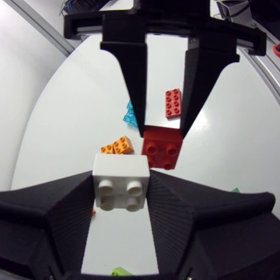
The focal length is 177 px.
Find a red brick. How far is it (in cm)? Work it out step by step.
Position in the image: (162, 148)
Edges: (142, 146), (179, 150)
Apparent span = √((179 − 142)² + (150 − 146)²) = 37 px
Physical span ≈ 2.9 cm
Depth = focal length × physical span ÷ apparent span = 177 × 2.9 ÷ 37 = 13.9 cm
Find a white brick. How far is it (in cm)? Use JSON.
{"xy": [121, 183], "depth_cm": 9.8}
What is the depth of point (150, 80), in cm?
41.8
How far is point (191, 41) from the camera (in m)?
0.113
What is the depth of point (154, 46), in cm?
47.8
